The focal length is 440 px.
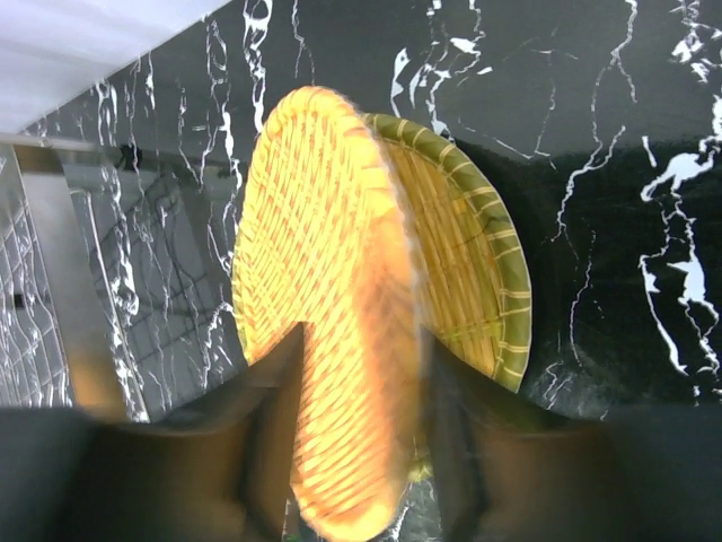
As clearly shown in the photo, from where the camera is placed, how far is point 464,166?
0.169 m

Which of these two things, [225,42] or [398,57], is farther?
[225,42]

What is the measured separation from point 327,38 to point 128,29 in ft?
0.584

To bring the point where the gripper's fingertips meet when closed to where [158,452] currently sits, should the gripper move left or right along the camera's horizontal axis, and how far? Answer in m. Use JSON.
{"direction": "left", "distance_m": 0.019}

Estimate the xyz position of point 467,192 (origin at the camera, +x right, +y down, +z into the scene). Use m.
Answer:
(0.039, -0.032, 0.169)

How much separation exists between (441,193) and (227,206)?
18.1 centimetres

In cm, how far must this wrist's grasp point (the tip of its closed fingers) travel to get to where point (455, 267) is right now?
5.1

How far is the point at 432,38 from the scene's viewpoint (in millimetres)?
203

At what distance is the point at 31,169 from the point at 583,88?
36.9 cm

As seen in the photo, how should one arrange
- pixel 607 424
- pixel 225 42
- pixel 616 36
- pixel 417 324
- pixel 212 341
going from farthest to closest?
pixel 212 341 > pixel 225 42 > pixel 616 36 > pixel 417 324 > pixel 607 424

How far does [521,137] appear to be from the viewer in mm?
183

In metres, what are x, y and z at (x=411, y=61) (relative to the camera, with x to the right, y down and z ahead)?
(0.022, -0.103, 0.211)

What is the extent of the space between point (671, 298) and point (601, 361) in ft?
0.113

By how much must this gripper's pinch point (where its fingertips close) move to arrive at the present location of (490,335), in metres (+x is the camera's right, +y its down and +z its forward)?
(0.049, 0.003, 0.018)

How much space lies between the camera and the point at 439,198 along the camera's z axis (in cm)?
17.6

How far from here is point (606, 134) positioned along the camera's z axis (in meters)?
0.164

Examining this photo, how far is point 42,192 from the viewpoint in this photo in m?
0.327

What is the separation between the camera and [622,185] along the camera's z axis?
0.162 meters

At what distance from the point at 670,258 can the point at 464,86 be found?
0.357 ft

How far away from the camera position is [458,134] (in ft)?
0.655

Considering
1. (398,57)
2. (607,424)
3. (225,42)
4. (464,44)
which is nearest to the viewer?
(607,424)

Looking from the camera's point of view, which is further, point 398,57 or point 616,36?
point 398,57

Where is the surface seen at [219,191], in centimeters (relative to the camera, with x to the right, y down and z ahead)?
(-10.2, -5.9, 30.9)

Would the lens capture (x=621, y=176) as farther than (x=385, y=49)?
No

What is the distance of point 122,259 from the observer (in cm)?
40.6

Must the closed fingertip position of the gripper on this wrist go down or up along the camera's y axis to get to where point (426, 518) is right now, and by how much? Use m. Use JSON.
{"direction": "down", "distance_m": 0.107}

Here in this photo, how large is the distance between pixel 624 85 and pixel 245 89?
0.218 metres
